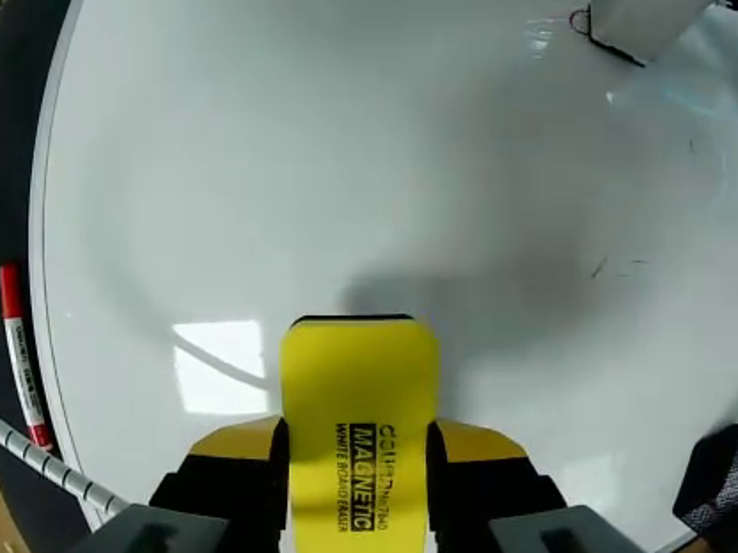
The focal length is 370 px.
- the point at (488, 130) distance from lens: 7 inches
- the point at (332, 68) range from camera: 7 inches
- the point at (302, 133) distance from lens: 7 inches
